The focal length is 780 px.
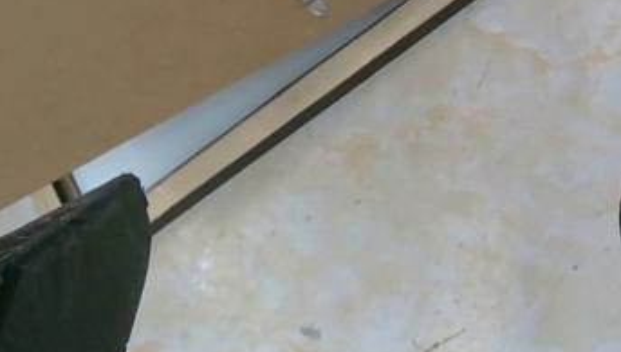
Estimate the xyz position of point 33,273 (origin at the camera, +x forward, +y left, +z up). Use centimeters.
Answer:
(10.6, 3.5, -1.2)

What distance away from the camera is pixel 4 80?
39.0cm

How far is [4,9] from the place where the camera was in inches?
15.82

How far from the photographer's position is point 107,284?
132 millimetres

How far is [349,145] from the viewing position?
0.431m

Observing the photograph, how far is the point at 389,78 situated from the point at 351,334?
0.138 meters

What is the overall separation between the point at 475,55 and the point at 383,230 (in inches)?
4.16

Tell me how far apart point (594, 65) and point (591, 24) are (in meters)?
0.022

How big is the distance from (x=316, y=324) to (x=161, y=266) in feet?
0.325

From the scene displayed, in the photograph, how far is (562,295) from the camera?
1.261 ft

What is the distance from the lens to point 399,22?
412mm

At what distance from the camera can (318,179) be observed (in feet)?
1.430

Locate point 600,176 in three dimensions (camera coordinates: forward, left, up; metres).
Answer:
(0.382, -0.146, 0.000)

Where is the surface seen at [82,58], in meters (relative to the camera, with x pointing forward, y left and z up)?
(0.392, 0.110, 0.058)

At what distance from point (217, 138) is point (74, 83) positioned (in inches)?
3.59

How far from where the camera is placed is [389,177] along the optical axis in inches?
16.58

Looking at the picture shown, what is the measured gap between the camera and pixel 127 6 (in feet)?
1.309
